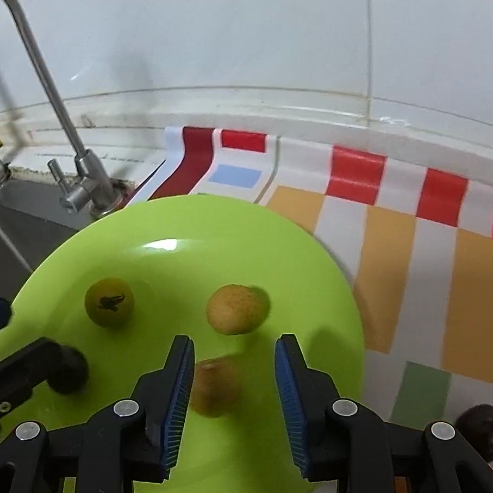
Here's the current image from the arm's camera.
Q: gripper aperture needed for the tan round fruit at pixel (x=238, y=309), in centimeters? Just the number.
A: 3.4
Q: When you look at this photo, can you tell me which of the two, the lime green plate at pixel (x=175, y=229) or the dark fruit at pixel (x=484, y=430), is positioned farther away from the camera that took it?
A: lime green plate
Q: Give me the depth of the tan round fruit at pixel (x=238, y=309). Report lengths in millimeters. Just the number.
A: 163
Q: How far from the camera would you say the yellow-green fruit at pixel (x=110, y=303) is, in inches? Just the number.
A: 6.9
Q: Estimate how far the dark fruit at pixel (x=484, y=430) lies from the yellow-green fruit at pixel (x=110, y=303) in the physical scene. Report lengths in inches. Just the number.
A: 7.8
